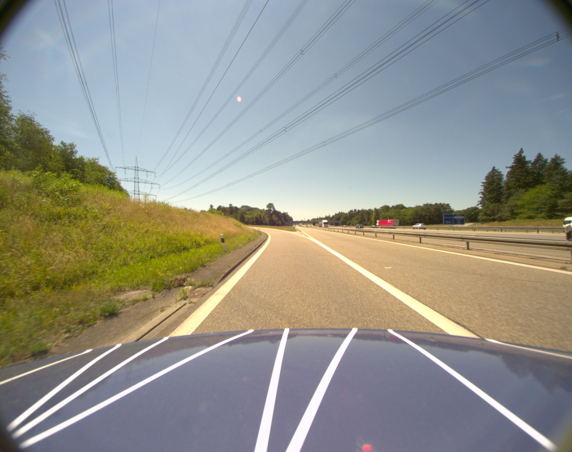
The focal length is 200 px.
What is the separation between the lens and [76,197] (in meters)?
10.00

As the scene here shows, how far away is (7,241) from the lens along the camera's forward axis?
17.5ft

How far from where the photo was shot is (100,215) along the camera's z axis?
904cm

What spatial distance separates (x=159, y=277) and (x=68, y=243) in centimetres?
403

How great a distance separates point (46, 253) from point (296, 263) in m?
7.73

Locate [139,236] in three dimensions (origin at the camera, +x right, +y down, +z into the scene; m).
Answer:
(-6.82, 0.36, 9.27)

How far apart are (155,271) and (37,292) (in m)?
2.24

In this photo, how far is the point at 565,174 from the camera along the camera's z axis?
65.1 metres

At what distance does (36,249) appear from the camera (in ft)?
16.1

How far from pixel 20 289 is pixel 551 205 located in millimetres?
111000

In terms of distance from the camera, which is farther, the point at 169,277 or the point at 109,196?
the point at 109,196

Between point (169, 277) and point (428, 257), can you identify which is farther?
point (428, 257)

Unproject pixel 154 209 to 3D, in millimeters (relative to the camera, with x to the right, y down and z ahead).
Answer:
(-9891, -1370, 14990)

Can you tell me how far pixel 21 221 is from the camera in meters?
6.13

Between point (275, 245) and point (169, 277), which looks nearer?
point (169, 277)

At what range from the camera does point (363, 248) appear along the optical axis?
13.9 m

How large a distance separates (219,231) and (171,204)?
5.08 meters

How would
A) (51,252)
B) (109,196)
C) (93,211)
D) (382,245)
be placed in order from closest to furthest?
(51,252)
(93,211)
(109,196)
(382,245)

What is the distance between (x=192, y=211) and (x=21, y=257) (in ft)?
56.4

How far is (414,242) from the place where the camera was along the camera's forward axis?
17849 mm

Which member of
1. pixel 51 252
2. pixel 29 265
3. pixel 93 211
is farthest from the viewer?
pixel 93 211

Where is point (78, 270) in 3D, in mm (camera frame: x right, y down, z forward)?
(-5177, 1031, 4976)

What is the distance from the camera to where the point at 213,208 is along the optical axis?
7028cm
